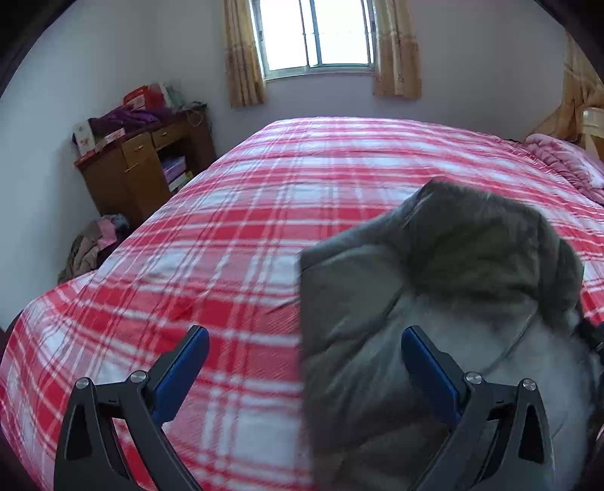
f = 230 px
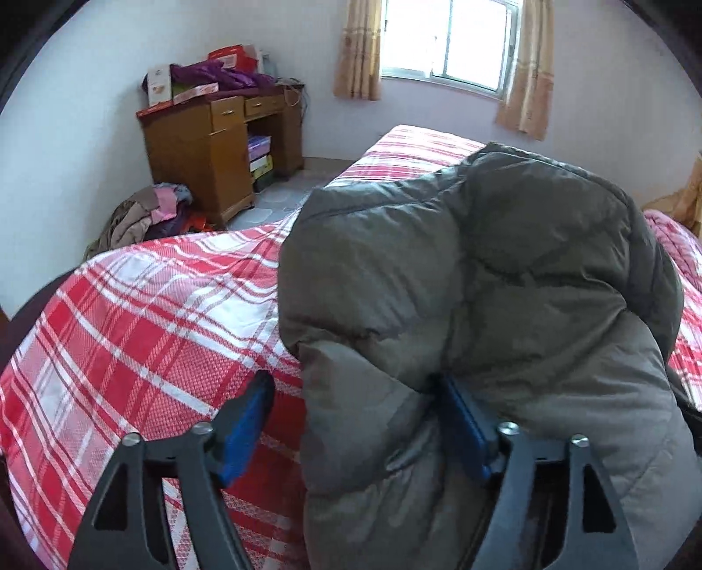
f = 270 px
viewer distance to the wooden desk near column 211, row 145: 99.7 centimetres
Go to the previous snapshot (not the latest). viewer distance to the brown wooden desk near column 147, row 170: 114.4 centimetres
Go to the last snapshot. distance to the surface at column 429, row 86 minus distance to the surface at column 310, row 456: 132.6 centimetres
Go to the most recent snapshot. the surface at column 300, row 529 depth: 8.9 centimetres
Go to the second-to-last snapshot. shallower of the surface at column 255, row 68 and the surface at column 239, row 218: the surface at column 239, row 218
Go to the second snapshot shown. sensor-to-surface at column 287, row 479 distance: 10.7 centimetres
